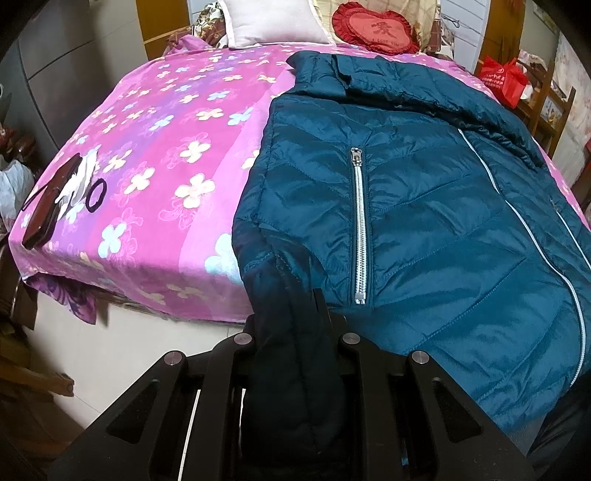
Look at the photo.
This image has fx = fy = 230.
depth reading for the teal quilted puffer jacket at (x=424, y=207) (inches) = 6.4
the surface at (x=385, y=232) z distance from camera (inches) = 6.0
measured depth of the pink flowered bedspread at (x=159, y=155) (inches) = 9.0
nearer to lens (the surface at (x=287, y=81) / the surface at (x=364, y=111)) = surface at (x=364, y=111)
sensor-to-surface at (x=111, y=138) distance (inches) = 11.0
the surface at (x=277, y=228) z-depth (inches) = 6.0
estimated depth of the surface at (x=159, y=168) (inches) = 8.4
